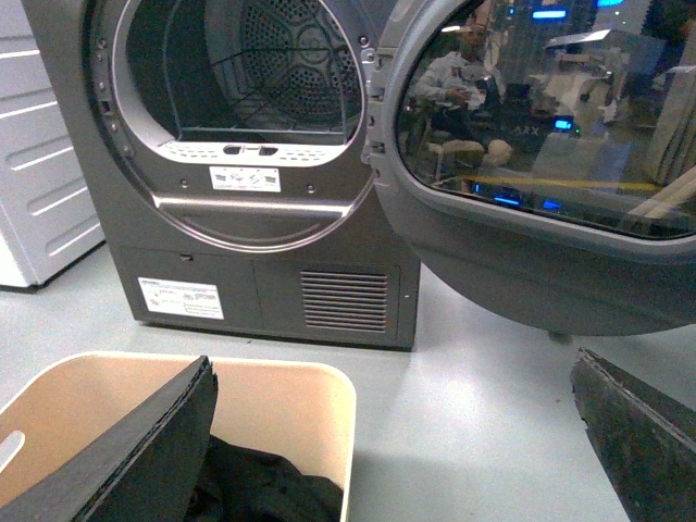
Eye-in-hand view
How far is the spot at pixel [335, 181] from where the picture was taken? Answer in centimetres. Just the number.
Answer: 71.1
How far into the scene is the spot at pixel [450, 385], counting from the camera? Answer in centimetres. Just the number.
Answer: 78.6
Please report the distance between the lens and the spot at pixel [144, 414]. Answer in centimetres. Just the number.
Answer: 7.8
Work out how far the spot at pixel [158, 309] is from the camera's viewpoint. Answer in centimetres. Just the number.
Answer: 90.5
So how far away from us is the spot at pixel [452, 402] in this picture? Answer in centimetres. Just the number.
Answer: 75.1
